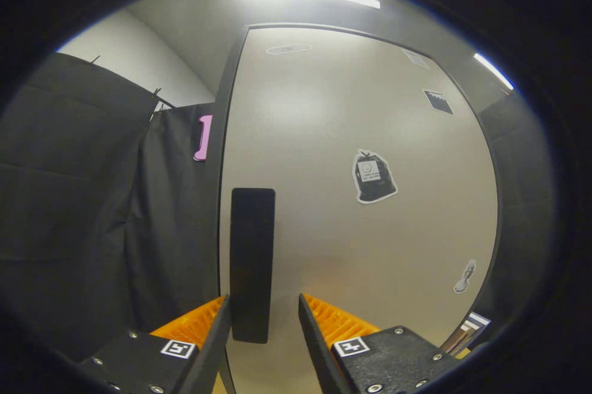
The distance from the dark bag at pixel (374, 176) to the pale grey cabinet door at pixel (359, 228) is 2.1 inches.
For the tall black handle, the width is 1.2 inches.
